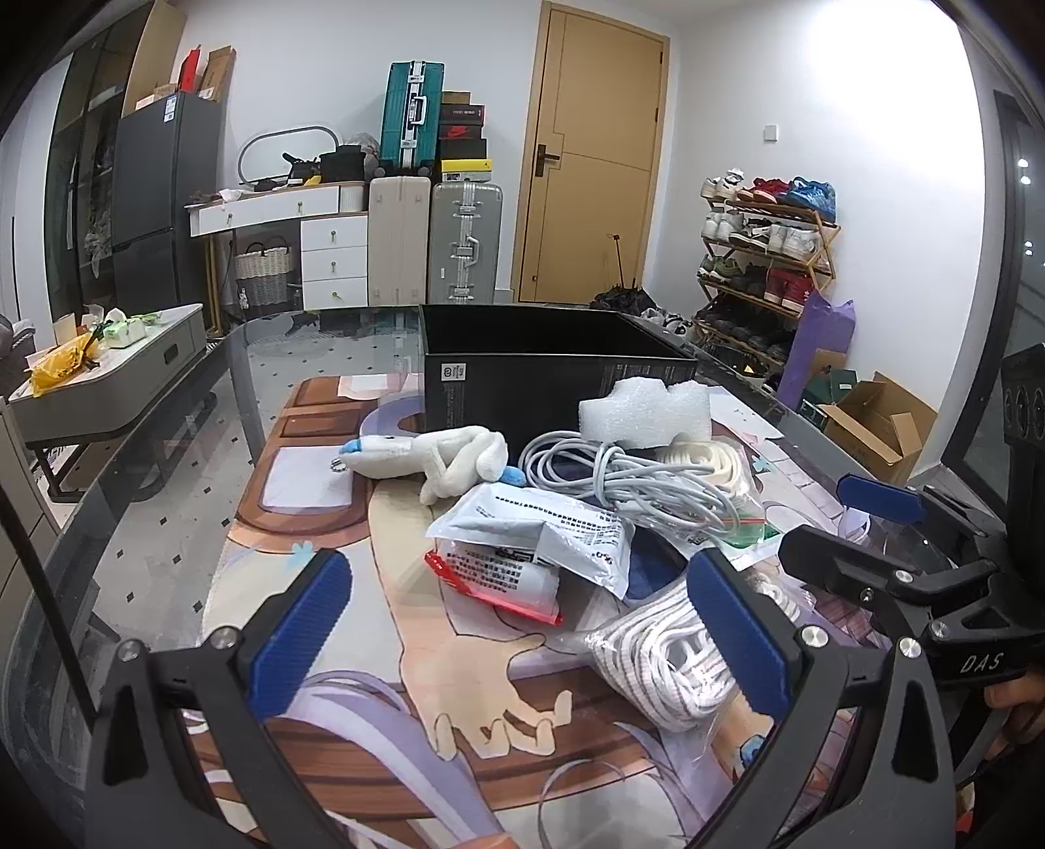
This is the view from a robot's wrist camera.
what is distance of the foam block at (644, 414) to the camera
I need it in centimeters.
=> It's 21 cm away.
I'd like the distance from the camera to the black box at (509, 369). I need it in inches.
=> It's about 9 in away.
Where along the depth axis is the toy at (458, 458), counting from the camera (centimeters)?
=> 20 cm from the camera.
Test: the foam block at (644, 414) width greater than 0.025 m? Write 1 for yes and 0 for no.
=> 1
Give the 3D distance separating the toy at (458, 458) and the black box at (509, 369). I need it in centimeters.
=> That's roughly 6 cm.
